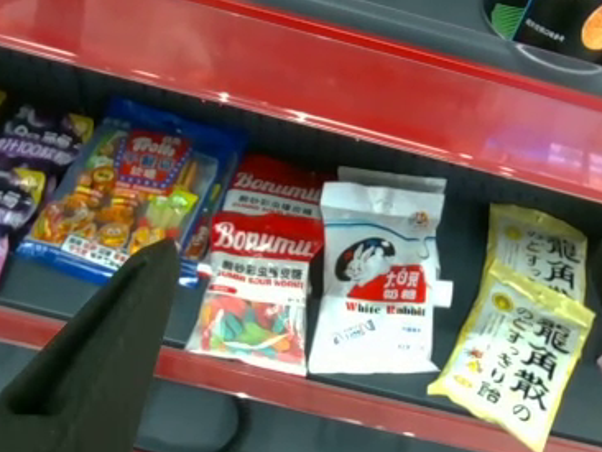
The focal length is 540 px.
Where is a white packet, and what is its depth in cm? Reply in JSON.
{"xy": [382, 219], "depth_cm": 62.6}
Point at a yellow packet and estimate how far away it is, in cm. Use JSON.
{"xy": [525, 332], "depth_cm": 62.0}
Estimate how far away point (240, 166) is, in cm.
68.4
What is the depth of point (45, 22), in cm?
27.6
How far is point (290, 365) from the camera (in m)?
0.574
